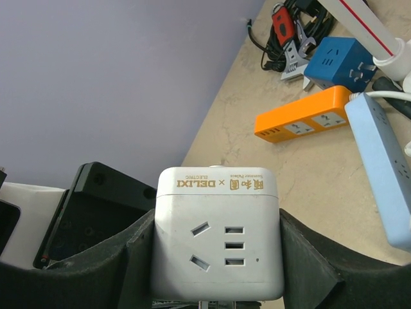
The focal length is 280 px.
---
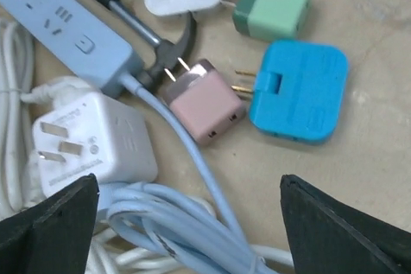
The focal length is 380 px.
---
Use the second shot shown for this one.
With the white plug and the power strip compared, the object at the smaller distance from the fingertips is the white plug.
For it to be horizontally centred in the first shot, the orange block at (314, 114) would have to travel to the left.
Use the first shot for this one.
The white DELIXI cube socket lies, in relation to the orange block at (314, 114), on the left side of it in the image.
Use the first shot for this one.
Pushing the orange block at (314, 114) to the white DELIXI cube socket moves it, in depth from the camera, closer
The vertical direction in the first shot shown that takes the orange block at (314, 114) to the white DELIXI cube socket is down.
